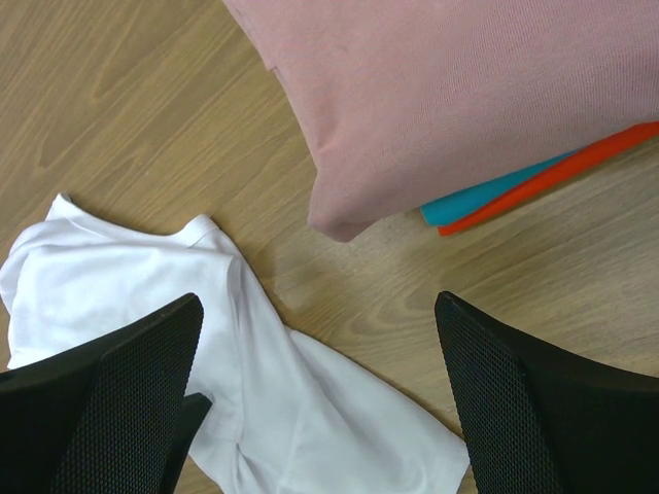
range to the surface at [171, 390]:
12.1 cm
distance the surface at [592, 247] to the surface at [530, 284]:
3.4 cm
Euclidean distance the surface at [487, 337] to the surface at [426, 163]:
7.0 cm
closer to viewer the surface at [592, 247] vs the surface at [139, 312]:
The surface at [592, 247]
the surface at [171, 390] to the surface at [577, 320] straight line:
19.4 cm
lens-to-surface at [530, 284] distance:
21.4 cm
